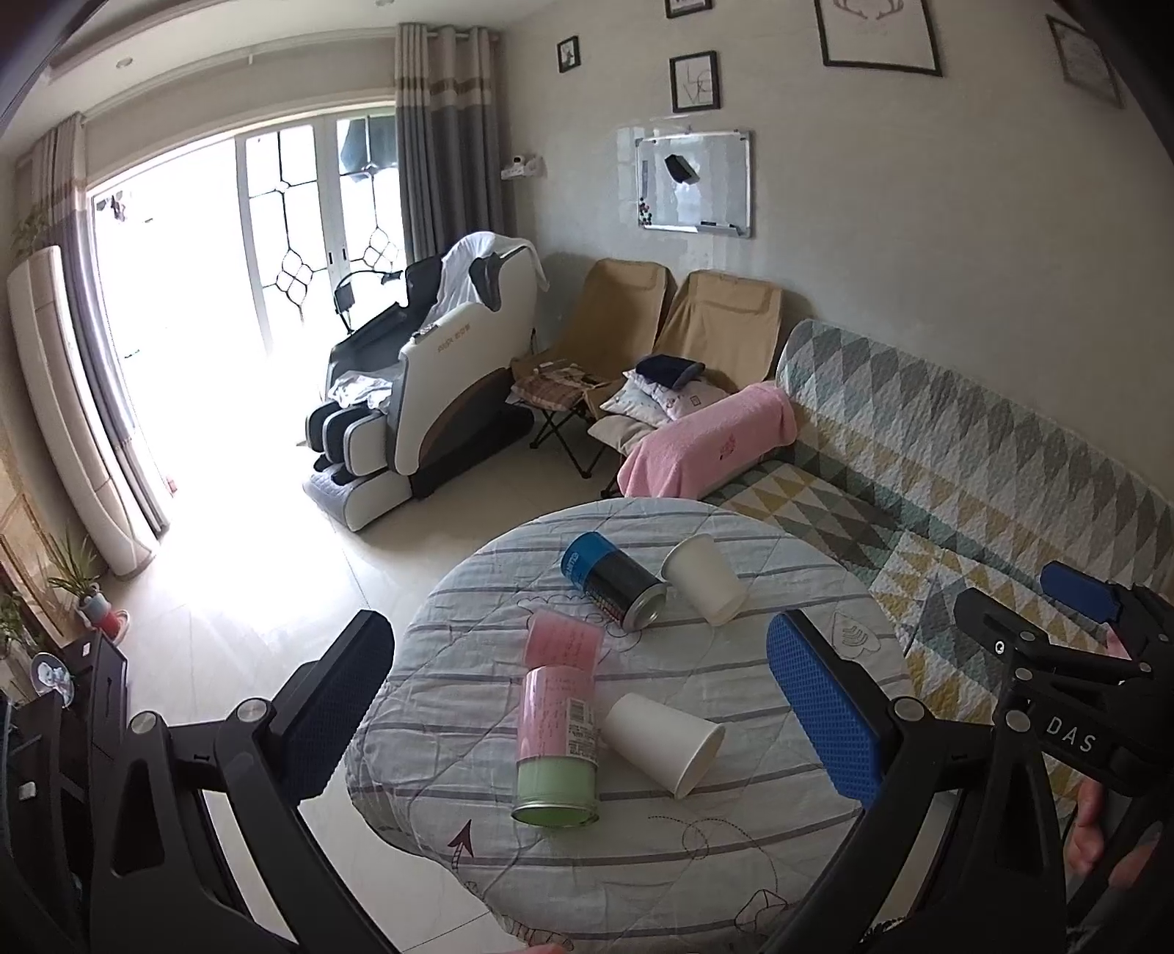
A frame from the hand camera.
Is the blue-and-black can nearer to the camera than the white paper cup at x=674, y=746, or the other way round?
The nearer one is the white paper cup.
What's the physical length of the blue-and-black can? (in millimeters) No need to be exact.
Somewhere around 125mm.
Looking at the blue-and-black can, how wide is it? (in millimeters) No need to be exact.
About 61mm, judging by the image.
